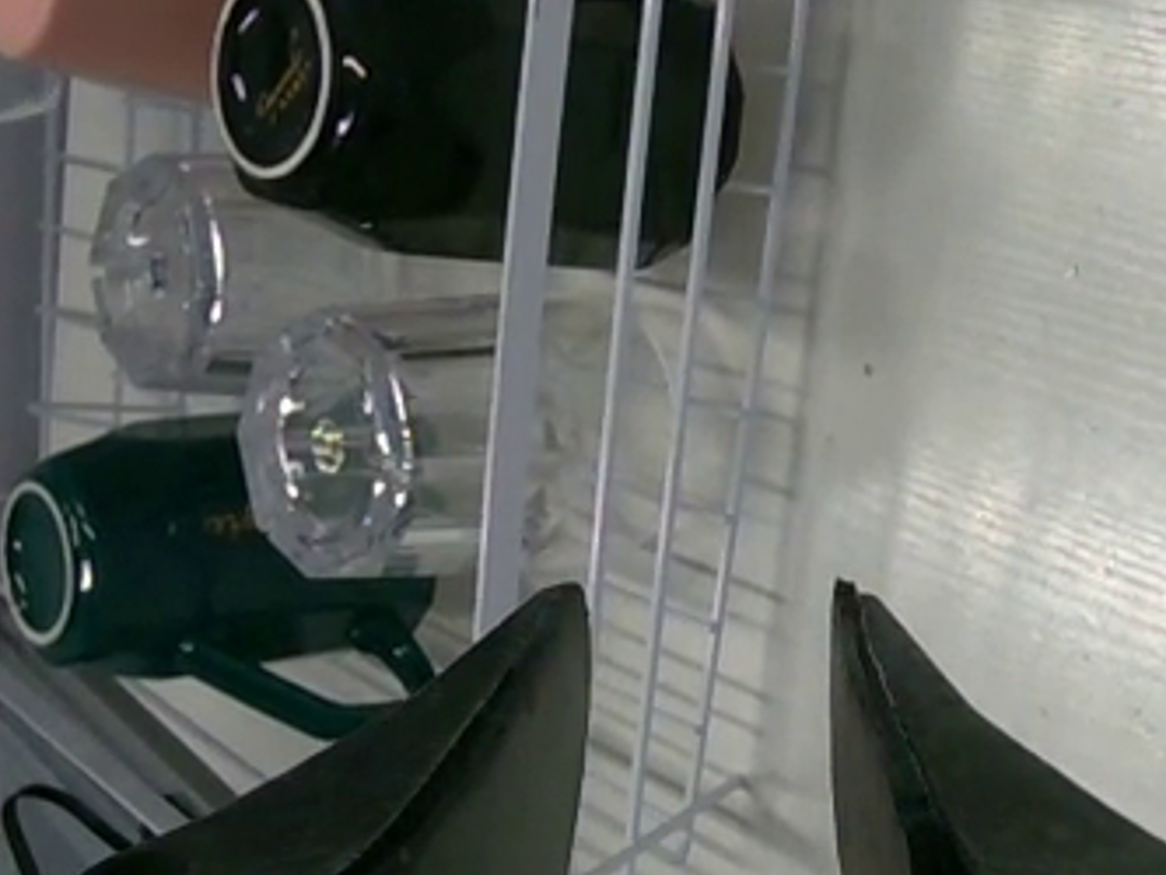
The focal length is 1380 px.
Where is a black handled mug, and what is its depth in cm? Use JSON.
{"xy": [362, 47], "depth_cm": 29.0}
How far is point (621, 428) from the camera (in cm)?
42.6
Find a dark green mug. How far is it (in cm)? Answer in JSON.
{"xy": [138, 561], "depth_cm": 38.2}
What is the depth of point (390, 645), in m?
0.44
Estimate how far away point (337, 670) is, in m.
0.53
